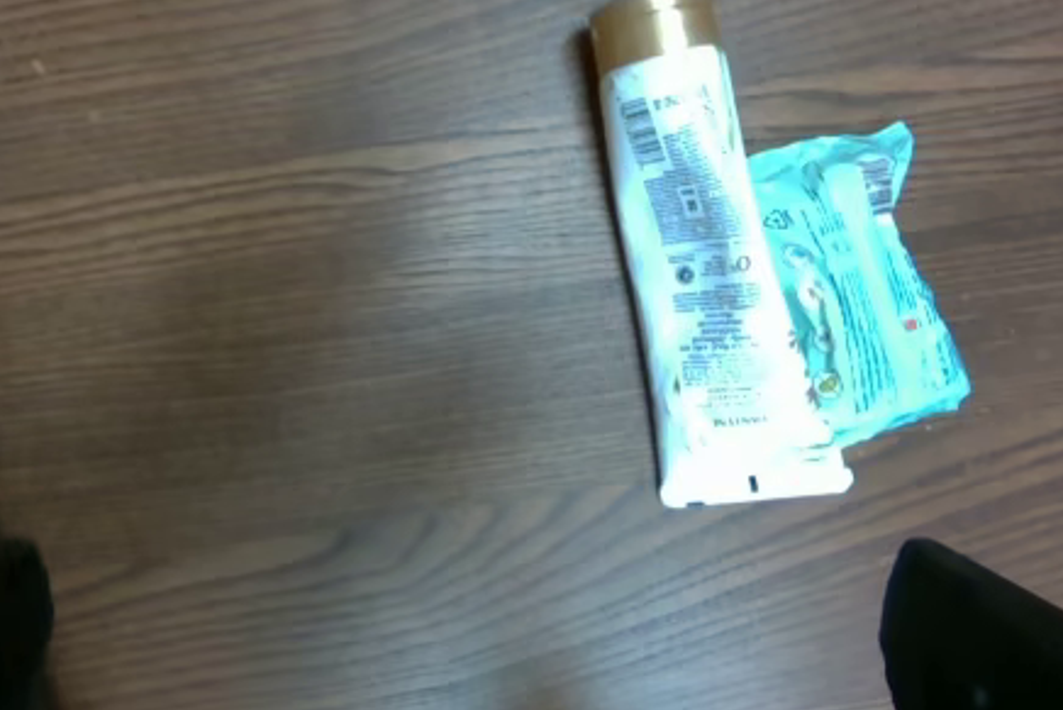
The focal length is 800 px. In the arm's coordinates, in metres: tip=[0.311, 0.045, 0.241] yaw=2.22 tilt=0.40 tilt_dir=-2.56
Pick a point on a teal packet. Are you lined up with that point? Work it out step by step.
Teal packet: at (883, 364)
Where the gripper would land: (434, 348)
Gap right in the picture ~ 0.182 m
Gap up in the picture ~ -0.002 m
Picture right, in the arm's axes = (cos(yaw), sin(yaw)) = (cos(2.22), sin(2.22)) = (-0.605, 0.797)
Picture up, in the arm's axes = (-sin(yaw), cos(yaw)) = (-0.797, -0.605)
Move = gap right * picture right + gap up * picture up = 0.182 * (-0.605, 0.797) + (-0.002) * (-0.797, -0.605) = (-0.109, 0.146) m
Target = tip + move = (0.311, 0.045) + (-0.109, 0.146) = (0.202, 0.191) m
Distance to move = sqrt((-0.109)**2 + 0.146**2) = 0.182 m
Lined up (within 0.02 m)? 0.182 >= 0.02, so no
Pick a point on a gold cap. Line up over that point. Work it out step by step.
Gold cap: at (652, 23)
Where the gripper would land: (434, 348)
Gap right in the picture ~ 0.079 m
Gap up in the picture ~ 0.127 m
Picture right, in the arm's axes = (cos(yaw), sin(yaw)) = (cos(2.22), sin(2.22)) = (-0.605, 0.797)
Picture up, in the arm's axes = (-sin(yaw), cos(yaw)) = (-0.797, -0.605)
Move = gap right * picture right + gap up * picture up = 0.079 * (-0.605, 0.797) + 0.127 * (-0.797, -0.605) = (-0.149, -0.014) m
Target = tip + move = (0.311, 0.045) + (-0.149, -0.014) = (0.162, 0.031) m
Distance to move = sqrt((-0.149)**2 + (-0.014)**2) = 0.150 m
Lined up to begin with (within 0.02 m)? 0.150 >= 0.02, so no
